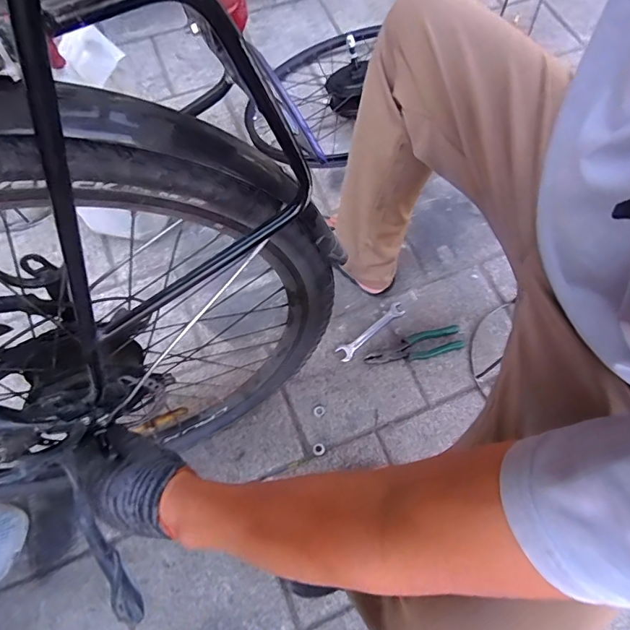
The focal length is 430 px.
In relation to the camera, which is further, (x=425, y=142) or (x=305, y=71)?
(x=305, y=71)

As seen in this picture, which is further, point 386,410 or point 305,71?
point 305,71

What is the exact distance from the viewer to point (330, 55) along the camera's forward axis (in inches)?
47.74

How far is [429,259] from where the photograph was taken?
0.954 m

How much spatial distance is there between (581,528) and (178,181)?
0.352m

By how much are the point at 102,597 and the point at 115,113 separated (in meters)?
0.766

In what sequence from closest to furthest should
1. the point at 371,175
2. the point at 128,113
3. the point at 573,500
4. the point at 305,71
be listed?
the point at 573,500 < the point at 128,113 < the point at 371,175 < the point at 305,71

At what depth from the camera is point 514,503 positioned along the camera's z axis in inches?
8.11

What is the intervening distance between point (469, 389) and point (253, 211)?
603 mm

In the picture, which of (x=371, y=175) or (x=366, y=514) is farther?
(x=371, y=175)

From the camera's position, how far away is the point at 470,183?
1.895ft

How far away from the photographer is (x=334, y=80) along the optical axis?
1.038 metres

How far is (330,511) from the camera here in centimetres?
30.4

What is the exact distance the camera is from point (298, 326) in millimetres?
628

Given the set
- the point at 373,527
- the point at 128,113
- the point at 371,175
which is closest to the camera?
the point at 373,527

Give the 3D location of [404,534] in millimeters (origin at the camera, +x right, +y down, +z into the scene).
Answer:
(55, 134, 253)

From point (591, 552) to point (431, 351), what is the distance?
2.239 feet

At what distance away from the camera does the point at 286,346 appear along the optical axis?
673mm

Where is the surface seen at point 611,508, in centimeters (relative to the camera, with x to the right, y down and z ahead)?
(13.0, 8.5, 17.7)

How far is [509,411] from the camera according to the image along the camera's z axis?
381mm

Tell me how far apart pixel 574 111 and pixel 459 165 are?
252 millimetres

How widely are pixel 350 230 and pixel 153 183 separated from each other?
52.5 centimetres

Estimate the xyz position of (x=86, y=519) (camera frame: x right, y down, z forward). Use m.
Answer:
(-0.299, 0.271, 0.575)
